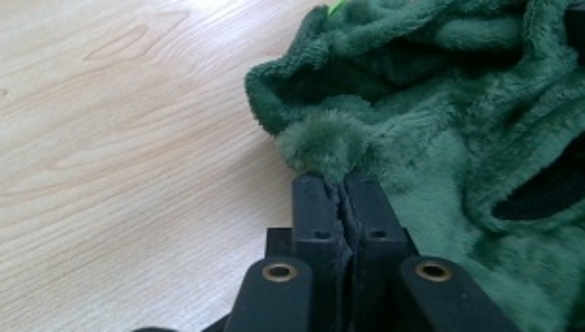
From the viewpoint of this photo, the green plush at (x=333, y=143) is 10.5 centimeters away.
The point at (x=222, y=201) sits 17.8 centimeters from the camera.
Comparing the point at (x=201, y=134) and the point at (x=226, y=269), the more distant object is the point at (x=201, y=134).
